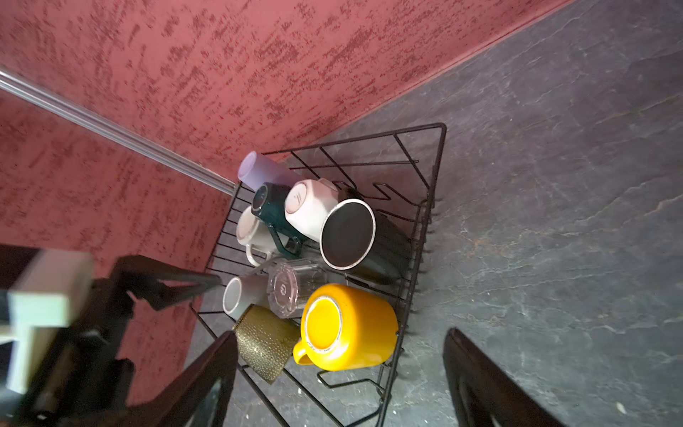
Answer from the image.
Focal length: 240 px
If you spun the picture half a turn, which of the yellow cup or the white mug at x=311, y=200 would sit higher in the frame?
=> the yellow cup
If someone viewed this photo upside down, would the dark teal mug at x=271, y=193 look higher than the yellow cup to them?
=> no
If the image were rotated 180 degrees, which side would the dish rack at x=228, y=261 be on, left or right?
=> right
